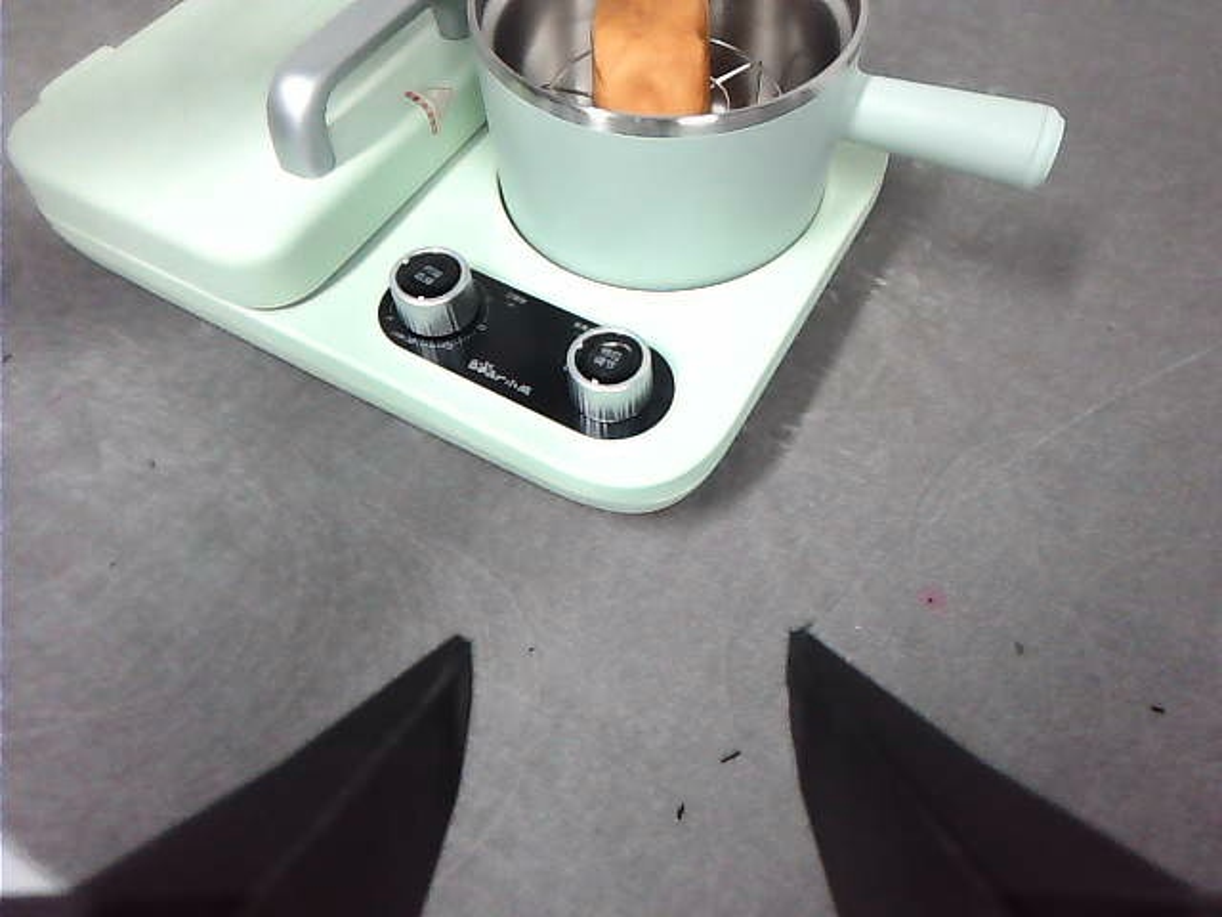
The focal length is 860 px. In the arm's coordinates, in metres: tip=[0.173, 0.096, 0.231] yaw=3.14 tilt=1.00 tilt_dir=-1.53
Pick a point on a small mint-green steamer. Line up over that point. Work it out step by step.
Small mint-green steamer: pixel (634, 201)
Spot straight below the gripper: (668, 906)
Gap right in the picture ≈ -0.004 m
Gap up in the picture ≈ 0.227 m
Picture right, in the arm's axes = (cos(yaw), sin(yaw)) = (cos(3.14), sin(3.14)) = (-1.000, 0.002)
Picture up, in the arm's axes = (-sin(yaw), cos(yaw)) = (-0.002, -1.000)
Move = gap right × picture right + gap up × picture up = -0.004 × (-1.000, 0.002) + 0.227 × (-0.002, -1.000) = (0.004, -0.227) m
Target = tip + move = (0.173, 0.096) + (0.004, -0.227) = (0.177, -0.131) m
Length of the move = √(0.004² + (-0.227)²) = 0.227 m
Already lined up (within 0.02 m)? 0.227 ≥ 0.02, so no
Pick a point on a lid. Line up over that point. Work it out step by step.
Lid: pixel (142, 151)
Spot straight below the gripper: (668, 906)
Gap right in the picture ≈ -0.217 m
Gap up in the picture ≈ 0.277 m
Picture right, in the arm's axes = (cos(yaw), sin(yaw)) = (cos(3.14), sin(3.14)) = (-1.000, 0.002)
Picture up, in the arm's axes = (-sin(yaw), cos(yaw)) = (-0.002, -1.000)
Move = gap right × picture right + gap up × picture up = -0.217 × (-1.000, 0.002) + 0.277 × (-0.002, -1.000) = (0.216, -0.277) m
Target = tip + move = (0.173, 0.096) + (0.216, -0.277) = (0.389, -0.181) m
Length of the move = √(0.216² + (-0.277)²) = 0.351 m
Already lined up (within 0.02 m)? 0.351 ≥ 0.02, so no
